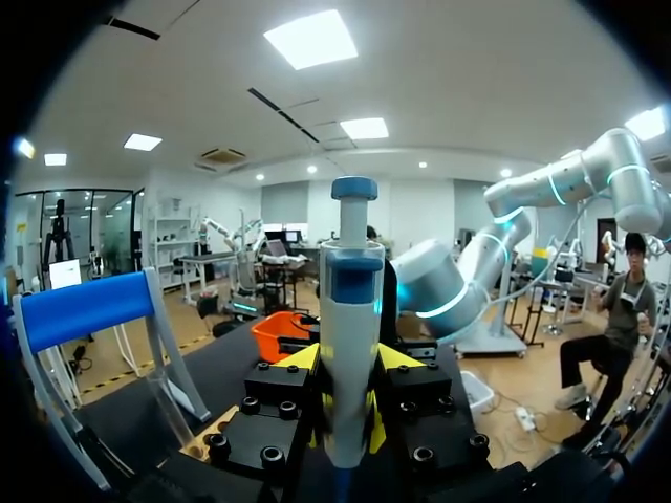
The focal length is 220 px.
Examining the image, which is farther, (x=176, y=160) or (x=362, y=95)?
(x=176, y=160)

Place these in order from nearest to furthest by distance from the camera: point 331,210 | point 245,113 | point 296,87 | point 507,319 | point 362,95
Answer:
point 296,87 < point 362,95 < point 245,113 < point 507,319 < point 331,210

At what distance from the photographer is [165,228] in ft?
11.231

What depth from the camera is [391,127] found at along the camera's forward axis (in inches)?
105.78

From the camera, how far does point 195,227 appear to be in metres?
4.144

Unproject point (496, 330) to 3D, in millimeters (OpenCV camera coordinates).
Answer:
(1579, 718, 1883)

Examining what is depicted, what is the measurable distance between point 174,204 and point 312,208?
346.1 cm

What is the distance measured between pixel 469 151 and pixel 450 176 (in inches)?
59.07

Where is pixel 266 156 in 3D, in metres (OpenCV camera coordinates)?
(-1.542, -2.055, 3.781)

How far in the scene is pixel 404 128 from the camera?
2.682 m

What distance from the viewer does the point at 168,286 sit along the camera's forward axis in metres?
3.338

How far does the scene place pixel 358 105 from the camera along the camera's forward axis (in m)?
2.154

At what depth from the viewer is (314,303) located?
342.7cm

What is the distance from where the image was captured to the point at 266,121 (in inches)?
94.10

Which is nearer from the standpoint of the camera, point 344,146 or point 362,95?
point 362,95

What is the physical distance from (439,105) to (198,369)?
2.957 metres

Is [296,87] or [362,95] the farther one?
[362,95]

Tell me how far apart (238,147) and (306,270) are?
3400 millimetres

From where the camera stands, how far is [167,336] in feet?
0.830

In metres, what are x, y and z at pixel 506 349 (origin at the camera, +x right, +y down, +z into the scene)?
(1.521, 0.826, 1.591)

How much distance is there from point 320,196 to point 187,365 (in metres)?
5.527

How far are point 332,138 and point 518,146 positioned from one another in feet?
9.950

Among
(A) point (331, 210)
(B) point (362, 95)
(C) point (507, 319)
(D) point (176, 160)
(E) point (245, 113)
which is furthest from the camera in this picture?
(A) point (331, 210)
